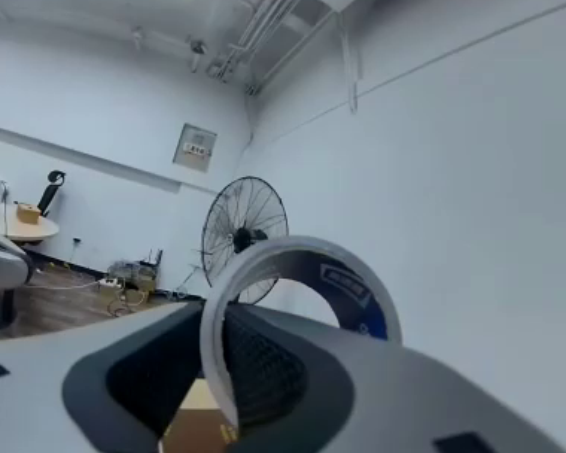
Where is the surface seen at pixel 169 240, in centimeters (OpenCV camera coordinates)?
(-136.0, 20.6, 249.9)

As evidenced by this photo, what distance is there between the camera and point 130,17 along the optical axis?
58.10 inches

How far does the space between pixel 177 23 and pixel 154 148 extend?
5.108ft

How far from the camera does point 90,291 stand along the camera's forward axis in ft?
5.715

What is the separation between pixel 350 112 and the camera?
1448 millimetres

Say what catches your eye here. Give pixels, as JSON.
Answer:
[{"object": "roll", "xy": [365, 289]}]

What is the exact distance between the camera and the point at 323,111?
1686mm

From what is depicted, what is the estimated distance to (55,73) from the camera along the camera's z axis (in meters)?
1.391

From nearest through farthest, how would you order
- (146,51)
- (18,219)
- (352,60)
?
(18,219), (352,60), (146,51)

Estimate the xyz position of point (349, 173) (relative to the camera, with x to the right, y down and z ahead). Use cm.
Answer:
(41.3, -31.2, 139.4)

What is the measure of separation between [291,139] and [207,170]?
120.6 centimetres

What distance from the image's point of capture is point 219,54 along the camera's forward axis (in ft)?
7.188

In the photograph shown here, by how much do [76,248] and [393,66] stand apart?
342.7 cm

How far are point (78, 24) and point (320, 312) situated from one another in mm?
4012

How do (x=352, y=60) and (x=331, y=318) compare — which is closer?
(x=331, y=318)

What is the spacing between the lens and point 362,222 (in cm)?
126.0

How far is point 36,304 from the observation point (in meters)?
1.085

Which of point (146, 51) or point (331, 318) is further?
point (146, 51)
